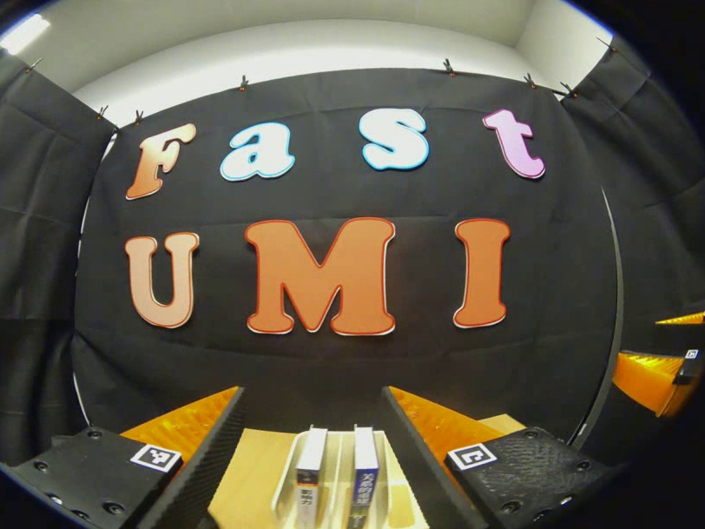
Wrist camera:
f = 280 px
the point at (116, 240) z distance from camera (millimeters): 709
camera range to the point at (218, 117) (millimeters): 779
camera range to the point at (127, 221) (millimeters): 718
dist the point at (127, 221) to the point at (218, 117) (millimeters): 536
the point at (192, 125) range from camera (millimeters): 777
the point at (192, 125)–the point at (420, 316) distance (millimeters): 1053
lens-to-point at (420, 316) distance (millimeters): 694
